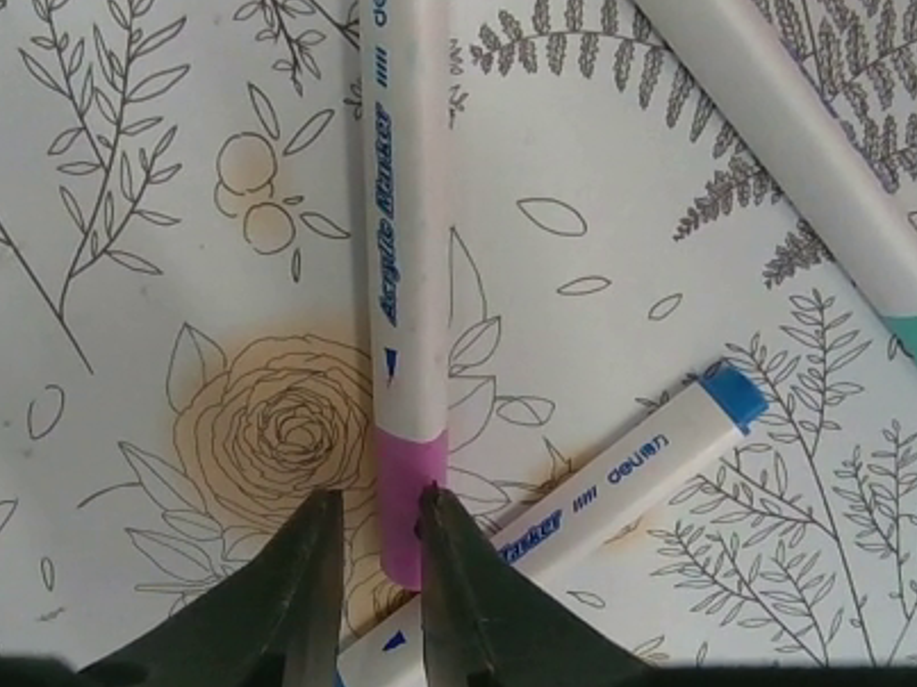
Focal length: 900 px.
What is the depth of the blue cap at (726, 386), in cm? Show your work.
Actual size: about 1.2 cm
Edges: (709, 369), (757, 417)
Apparent size = sqrt((757 - 709)^2 + (417 - 369)^2) = 68 px
Distance = focal length * actual size / apparent size = 900 * 1.2 / 68 = 15.9 cm
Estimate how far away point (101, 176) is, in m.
0.137
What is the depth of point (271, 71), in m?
0.133
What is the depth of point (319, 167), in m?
0.139
